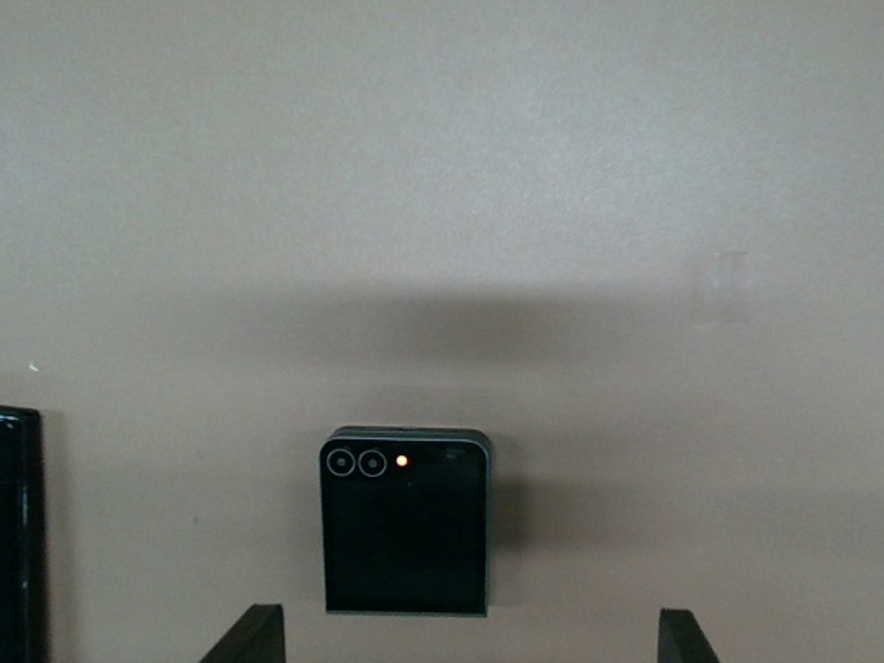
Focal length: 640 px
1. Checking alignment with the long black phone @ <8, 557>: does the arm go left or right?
Left.
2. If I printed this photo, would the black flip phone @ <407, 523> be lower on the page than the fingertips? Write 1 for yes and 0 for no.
0.
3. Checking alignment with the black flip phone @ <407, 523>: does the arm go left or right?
Left.
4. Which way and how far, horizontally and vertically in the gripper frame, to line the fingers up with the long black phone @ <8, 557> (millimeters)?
Left: 214 mm, down: 25 mm.
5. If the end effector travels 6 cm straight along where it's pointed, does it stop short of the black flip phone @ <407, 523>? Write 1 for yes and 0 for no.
1
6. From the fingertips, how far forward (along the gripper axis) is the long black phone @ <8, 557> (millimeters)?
113 mm.
